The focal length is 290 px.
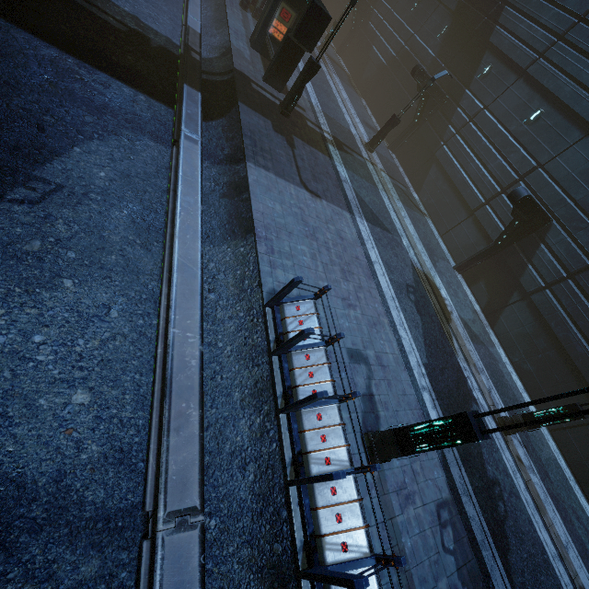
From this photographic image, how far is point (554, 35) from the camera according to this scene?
16500 millimetres

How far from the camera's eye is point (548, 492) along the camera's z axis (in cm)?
1062

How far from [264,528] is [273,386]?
2.34 metres

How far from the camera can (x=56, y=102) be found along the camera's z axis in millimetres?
7797

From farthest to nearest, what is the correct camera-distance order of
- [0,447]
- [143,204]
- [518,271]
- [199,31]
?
[518,271]
[199,31]
[143,204]
[0,447]

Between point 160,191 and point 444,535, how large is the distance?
11191mm

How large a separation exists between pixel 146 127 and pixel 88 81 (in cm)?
194

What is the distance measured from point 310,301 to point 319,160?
9388 millimetres

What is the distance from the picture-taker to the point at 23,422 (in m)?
4.41

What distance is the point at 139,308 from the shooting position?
249 inches

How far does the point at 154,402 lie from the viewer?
5.41 meters

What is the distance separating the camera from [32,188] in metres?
6.27

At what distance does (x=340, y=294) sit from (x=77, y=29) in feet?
40.8

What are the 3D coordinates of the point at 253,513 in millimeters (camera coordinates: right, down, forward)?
(-719, 3839, 5172)

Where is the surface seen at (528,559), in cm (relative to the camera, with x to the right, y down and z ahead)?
(640, 723, 805)

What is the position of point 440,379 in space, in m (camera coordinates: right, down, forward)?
(5.02, 2.93, 10.12)

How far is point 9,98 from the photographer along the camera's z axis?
23.1 feet

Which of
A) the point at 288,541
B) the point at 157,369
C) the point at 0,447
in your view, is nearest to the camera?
the point at 0,447

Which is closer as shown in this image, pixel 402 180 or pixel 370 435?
pixel 370 435

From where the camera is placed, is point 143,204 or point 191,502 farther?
point 143,204

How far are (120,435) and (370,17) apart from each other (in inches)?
1620

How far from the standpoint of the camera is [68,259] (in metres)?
5.96

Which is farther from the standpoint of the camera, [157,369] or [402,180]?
[402,180]
